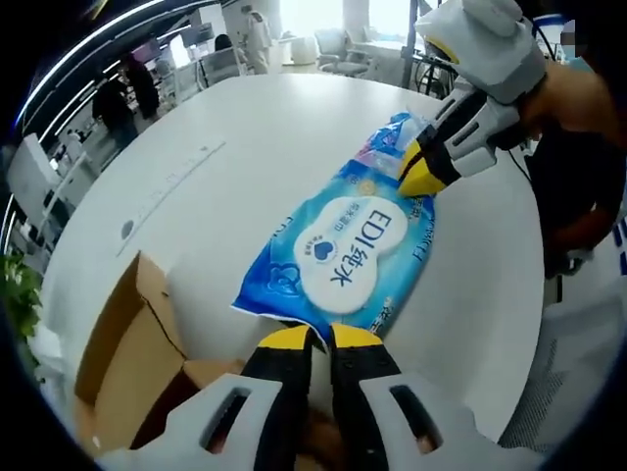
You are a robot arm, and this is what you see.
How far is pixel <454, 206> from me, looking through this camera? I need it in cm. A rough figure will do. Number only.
22
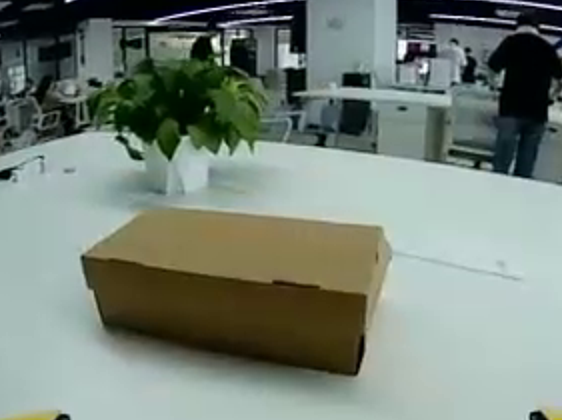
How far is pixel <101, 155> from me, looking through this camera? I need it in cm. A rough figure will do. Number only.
137
